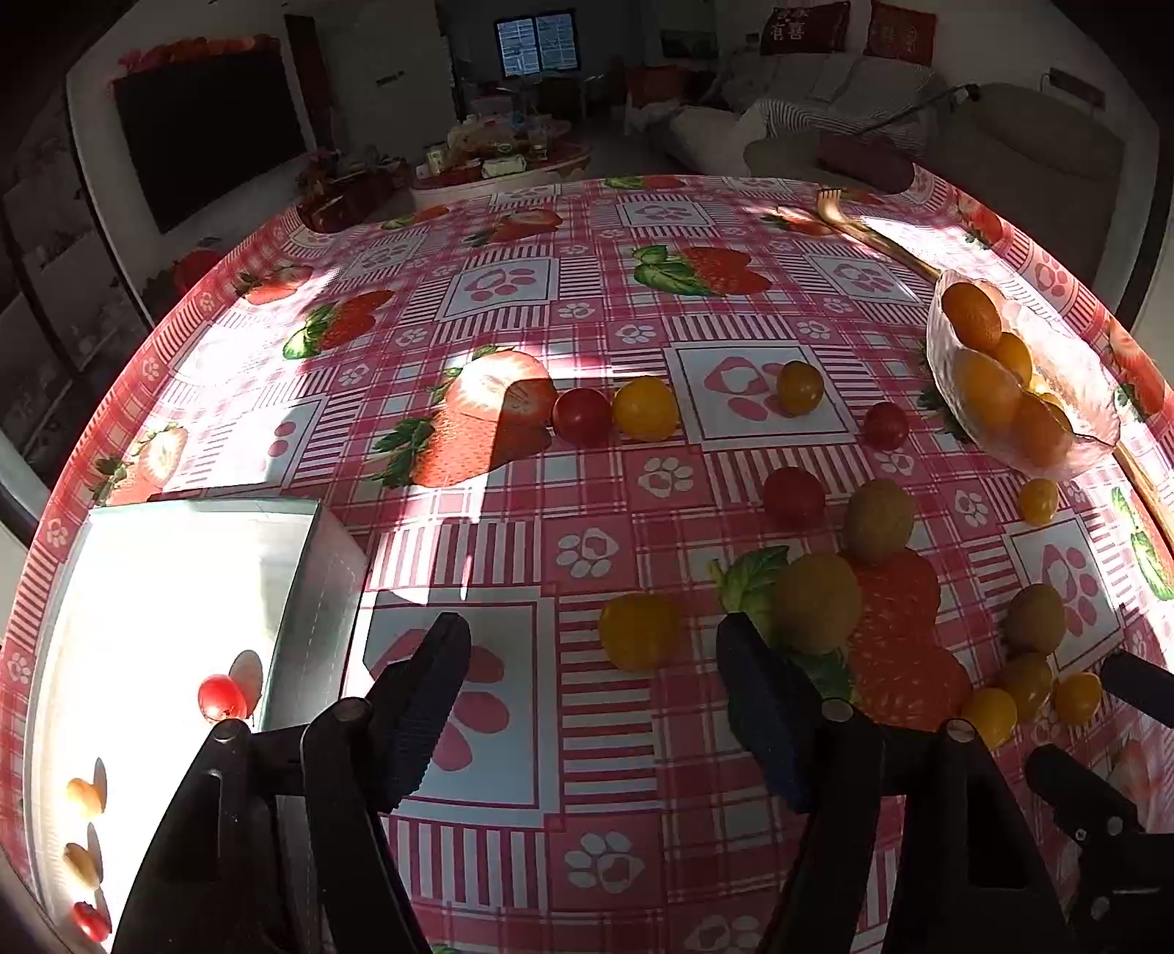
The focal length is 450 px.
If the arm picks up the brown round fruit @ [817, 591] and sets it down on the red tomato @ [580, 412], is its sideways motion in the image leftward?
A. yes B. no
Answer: A
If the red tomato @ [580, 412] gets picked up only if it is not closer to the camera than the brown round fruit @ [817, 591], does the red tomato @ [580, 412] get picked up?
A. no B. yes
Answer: B
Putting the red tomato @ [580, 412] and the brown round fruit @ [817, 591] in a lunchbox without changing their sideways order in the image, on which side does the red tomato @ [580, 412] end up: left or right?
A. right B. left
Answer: B
